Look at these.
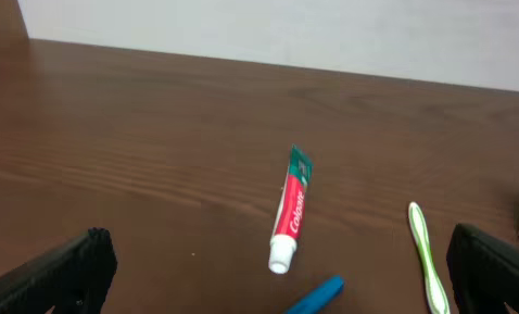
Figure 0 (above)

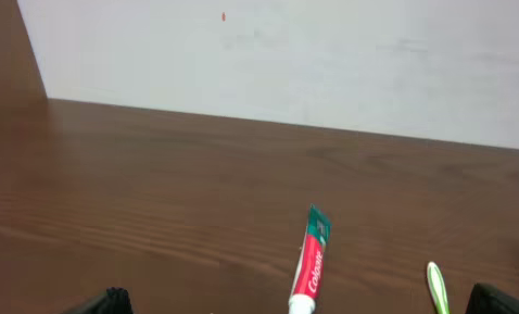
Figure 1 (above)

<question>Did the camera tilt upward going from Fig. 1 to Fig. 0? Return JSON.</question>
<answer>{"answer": "no"}</answer>
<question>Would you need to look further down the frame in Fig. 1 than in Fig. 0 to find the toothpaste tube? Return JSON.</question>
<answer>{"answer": "yes"}</answer>
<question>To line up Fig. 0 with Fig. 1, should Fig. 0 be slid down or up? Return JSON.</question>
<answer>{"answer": "down"}</answer>
